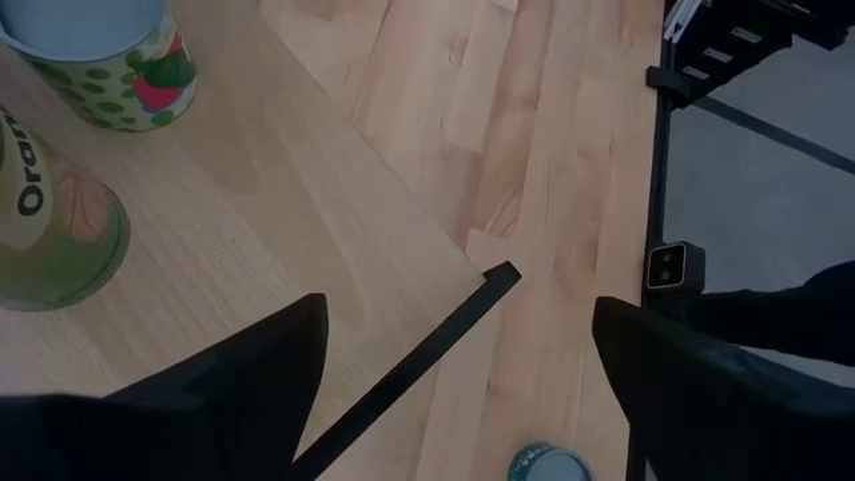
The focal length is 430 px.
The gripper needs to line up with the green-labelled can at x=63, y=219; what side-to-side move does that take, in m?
From here, 0.139 meters left.
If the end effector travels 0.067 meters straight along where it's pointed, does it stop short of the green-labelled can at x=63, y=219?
no
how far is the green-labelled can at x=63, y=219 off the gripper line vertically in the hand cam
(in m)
Shift 0.012 meters up to line up.
